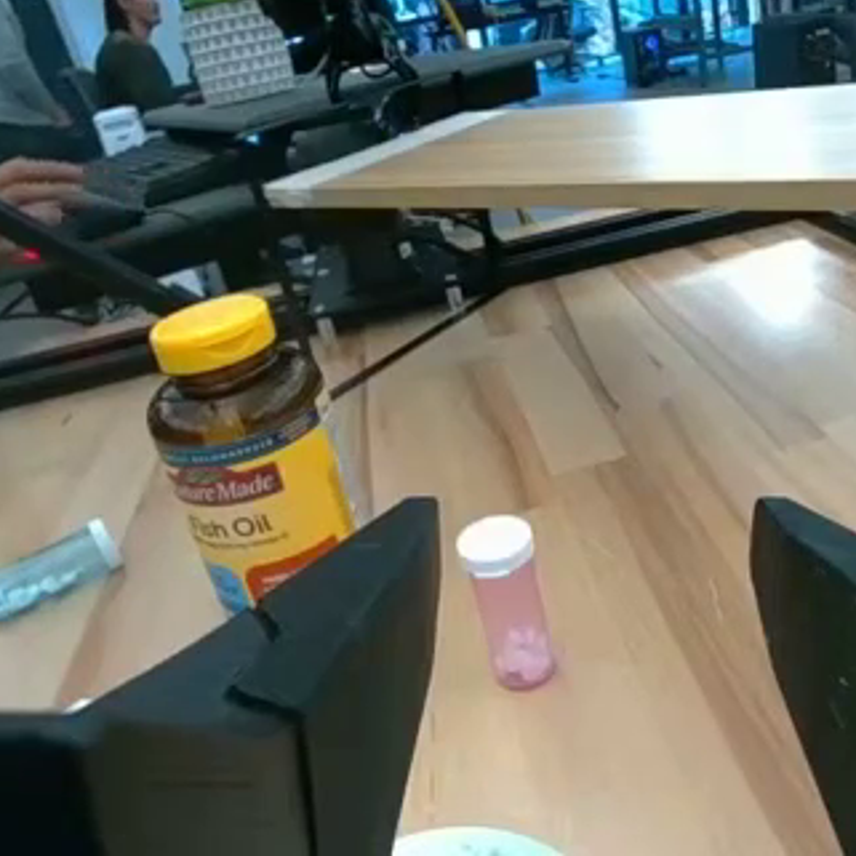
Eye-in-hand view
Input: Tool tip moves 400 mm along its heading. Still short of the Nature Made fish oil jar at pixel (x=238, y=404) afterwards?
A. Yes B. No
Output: B
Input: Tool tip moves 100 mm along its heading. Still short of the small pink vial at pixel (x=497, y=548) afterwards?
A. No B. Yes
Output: B
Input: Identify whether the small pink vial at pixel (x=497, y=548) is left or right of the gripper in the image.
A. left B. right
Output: A
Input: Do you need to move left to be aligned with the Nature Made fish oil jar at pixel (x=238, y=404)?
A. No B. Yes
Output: B
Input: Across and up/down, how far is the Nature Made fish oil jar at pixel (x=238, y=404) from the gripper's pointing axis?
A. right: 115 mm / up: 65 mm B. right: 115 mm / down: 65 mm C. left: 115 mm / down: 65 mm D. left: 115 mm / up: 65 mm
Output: C
